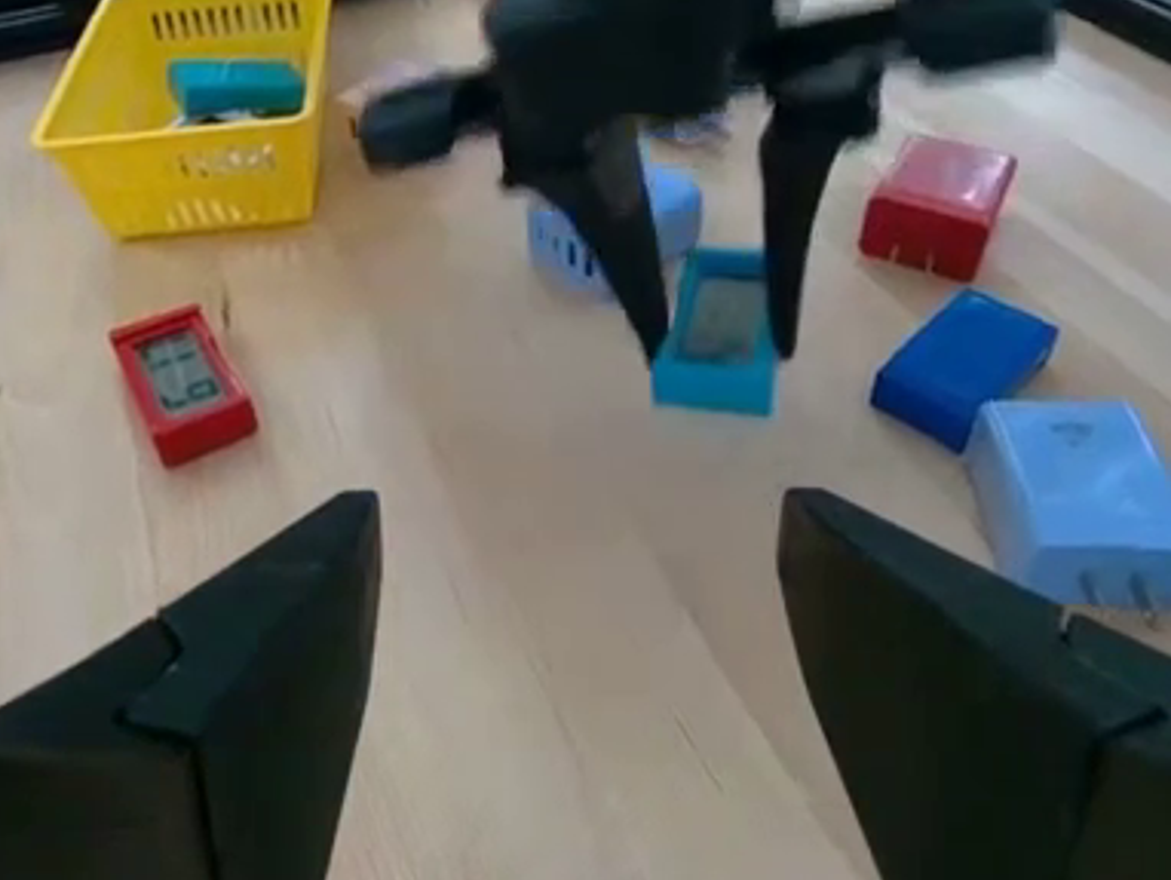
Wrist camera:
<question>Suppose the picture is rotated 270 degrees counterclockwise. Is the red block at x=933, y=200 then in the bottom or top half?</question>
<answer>Bottom.</answer>
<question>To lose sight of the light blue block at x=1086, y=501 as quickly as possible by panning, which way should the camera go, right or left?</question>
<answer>Left.</answer>
